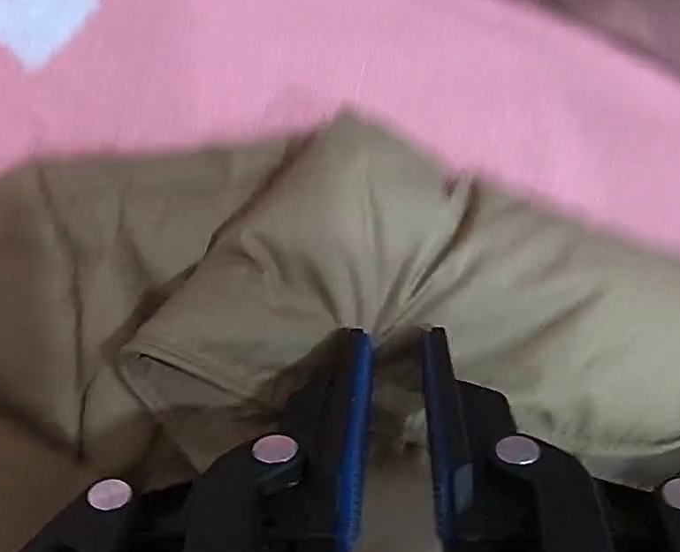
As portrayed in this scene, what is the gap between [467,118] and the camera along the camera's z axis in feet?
0.614

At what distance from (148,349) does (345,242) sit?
0.047m

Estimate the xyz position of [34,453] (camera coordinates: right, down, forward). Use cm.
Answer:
(-5.9, 3.6, 8.9)

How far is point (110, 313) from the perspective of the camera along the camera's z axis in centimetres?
10.8

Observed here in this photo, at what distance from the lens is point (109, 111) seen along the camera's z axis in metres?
0.153

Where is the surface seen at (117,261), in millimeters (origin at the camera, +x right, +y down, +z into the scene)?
(-49, -2, 113)

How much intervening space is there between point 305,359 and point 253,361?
0.011 m

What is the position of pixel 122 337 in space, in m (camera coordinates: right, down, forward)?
(-0.045, 0.014, 0.106)

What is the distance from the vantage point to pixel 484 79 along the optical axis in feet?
0.649

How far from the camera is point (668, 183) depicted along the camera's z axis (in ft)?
0.671

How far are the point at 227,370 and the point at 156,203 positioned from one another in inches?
1.70

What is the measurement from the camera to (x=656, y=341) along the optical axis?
0.128m

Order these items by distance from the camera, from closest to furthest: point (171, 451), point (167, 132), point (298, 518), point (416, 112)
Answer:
point (298, 518)
point (171, 451)
point (167, 132)
point (416, 112)

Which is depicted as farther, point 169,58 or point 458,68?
point 458,68

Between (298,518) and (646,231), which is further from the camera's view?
(646,231)

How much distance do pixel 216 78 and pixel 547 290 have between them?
0.121 m

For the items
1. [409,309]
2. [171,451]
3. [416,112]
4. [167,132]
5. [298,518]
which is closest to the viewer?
[298,518]

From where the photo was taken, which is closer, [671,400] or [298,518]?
[298,518]

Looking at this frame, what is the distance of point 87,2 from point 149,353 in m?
0.135

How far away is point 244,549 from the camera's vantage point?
58 millimetres

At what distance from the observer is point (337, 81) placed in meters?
0.179

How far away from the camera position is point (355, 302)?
0.376ft

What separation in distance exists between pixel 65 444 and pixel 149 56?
0.124m
